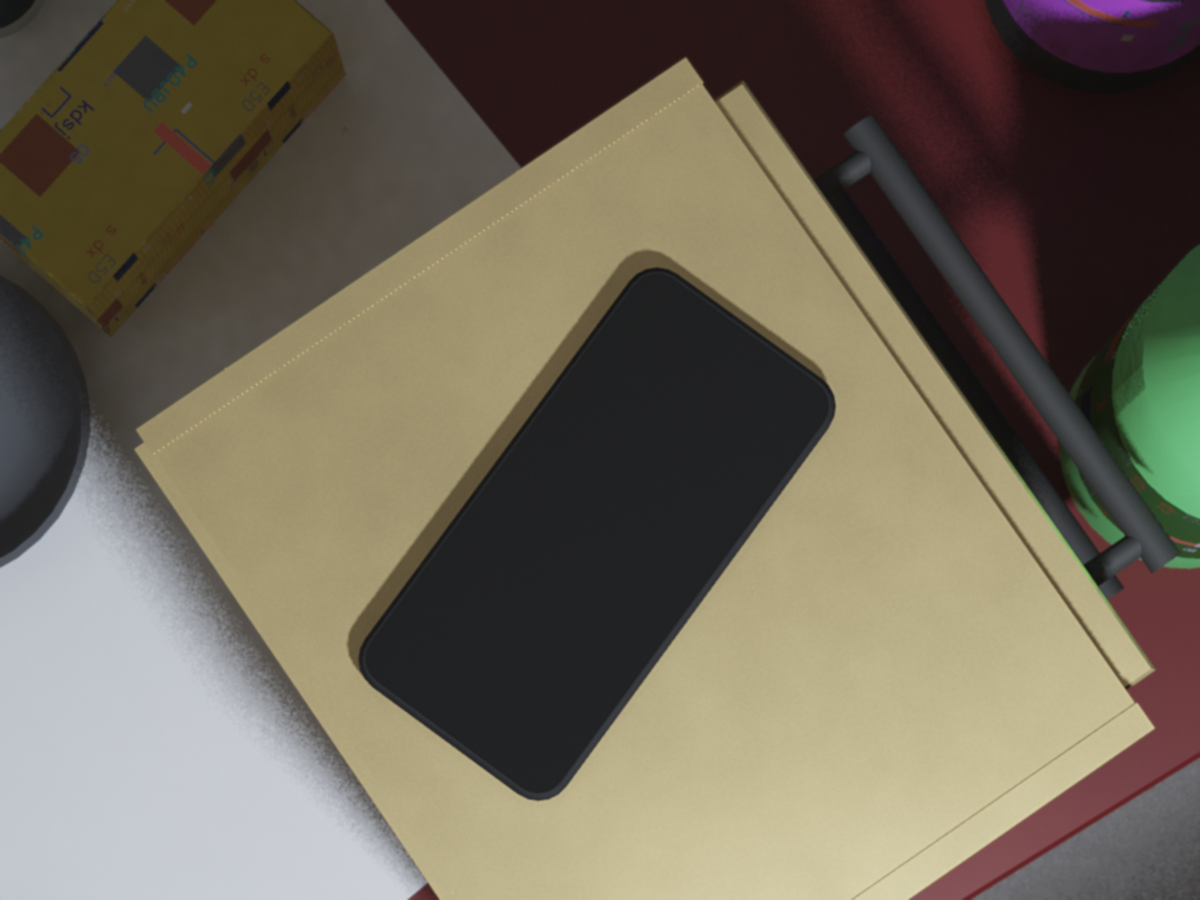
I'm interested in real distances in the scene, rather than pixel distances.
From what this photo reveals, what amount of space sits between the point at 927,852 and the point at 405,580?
0.547 ft

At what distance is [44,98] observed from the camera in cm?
145.8

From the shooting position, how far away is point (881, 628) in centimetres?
122.6

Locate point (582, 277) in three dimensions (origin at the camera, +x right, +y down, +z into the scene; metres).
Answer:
(-0.005, -0.049, 1.237)

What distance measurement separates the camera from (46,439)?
1.51 m

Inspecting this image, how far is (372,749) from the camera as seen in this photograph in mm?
1222

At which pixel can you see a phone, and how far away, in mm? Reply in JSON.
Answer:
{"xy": [597, 534], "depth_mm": 1220}

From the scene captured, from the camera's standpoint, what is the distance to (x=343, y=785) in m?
1.51

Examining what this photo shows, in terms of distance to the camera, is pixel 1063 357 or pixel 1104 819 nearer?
pixel 1063 357

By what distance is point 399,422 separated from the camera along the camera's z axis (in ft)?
4.04

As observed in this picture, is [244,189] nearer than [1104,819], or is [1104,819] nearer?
[244,189]

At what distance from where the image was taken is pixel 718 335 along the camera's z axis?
122.7 centimetres

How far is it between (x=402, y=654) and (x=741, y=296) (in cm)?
14.1

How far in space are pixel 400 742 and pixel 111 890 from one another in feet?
1.02

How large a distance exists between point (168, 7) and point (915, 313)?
10.76 inches

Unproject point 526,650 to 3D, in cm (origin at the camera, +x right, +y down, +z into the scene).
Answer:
(-2.1, 5.7, 121.7)

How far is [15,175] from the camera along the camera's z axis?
145.6cm
